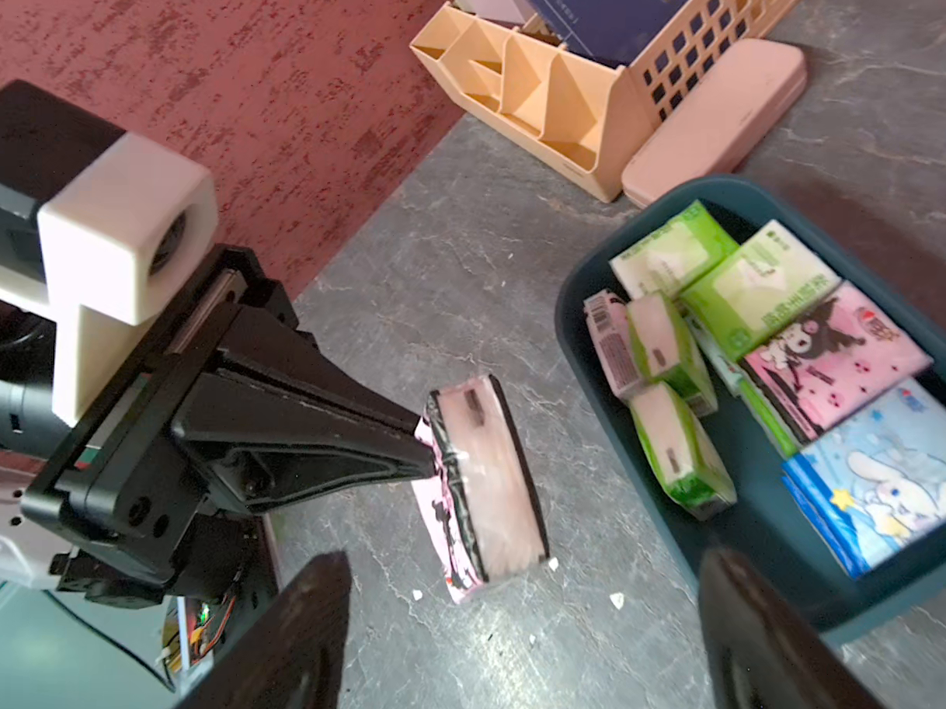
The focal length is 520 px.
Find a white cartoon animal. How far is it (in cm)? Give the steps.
Location: (902, 508)
Opposite edges: (887, 535), (906, 477)
Span in pixels = √((906 - 887)² + (535 - 477)²) = 61 px
True span ≈ 2.5 cm
Depth = focal length · true span / span in pixels = 520 · 2.5 / 61 = 21.3 cm
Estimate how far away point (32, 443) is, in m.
0.179
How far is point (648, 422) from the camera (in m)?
0.288
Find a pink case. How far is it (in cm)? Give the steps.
Location: (710, 133)
Opposite edges: (686, 98), (748, 153)
Span in pixels = √((748 - 686)² + (153 - 98)²) = 83 px
True span ≈ 7.0 cm
Depth = focal length · true span / span in pixels = 520 · 7.0 / 83 = 43.9 cm
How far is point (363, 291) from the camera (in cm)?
61.0
